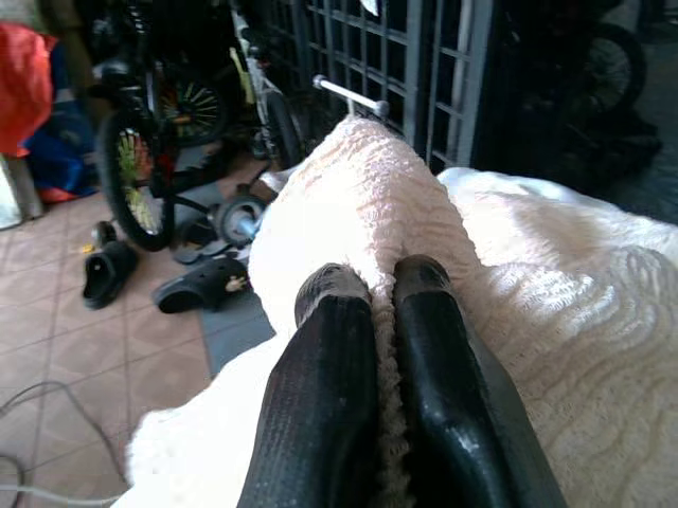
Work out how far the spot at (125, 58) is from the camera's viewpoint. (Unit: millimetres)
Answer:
approx. 1293mm
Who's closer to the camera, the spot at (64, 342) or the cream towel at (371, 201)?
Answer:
the cream towel at (371, 201)
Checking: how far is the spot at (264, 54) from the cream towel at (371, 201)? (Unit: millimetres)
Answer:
approx. 1472mm
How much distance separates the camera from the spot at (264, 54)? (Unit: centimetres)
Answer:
approx. 141.5cm
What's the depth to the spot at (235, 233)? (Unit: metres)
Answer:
approx. 1.354m
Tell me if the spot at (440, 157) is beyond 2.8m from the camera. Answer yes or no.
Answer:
no
